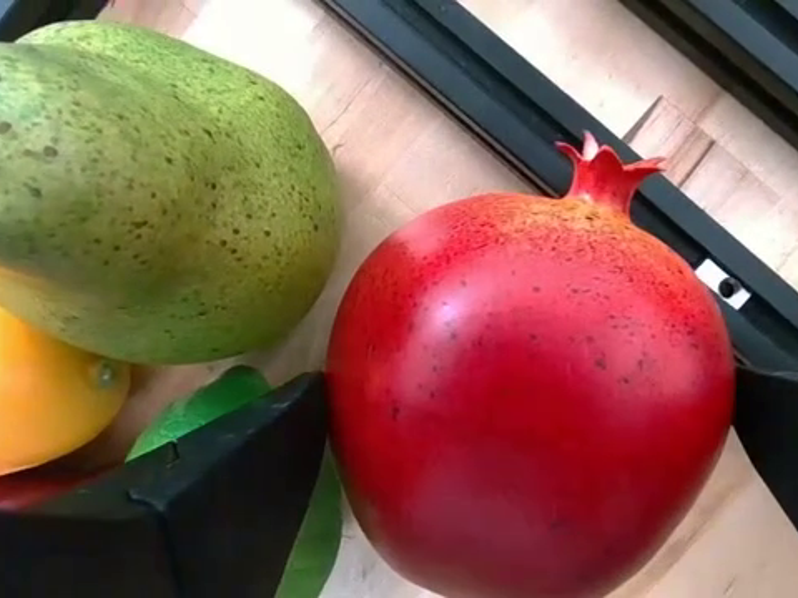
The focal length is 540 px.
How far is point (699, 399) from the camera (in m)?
0.086
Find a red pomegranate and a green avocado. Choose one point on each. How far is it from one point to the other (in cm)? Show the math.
Red pomegranate: pixel (529, 382), depth ≈ 8.2 cm
Green avocado: pixel (138, 183), depth ≈ 8.0 cm
Gap in the image plane ≈ 6.6 cm
Depth gap = 8.2 - 8.0 = 0.2 cm
Distance = sqrt(gap in the image plane^2 + depth gap^2) = sqrt(6.6^2 + 0.2^2) = 6.6 cm
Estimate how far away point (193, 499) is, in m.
0.062
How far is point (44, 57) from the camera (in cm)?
7.8
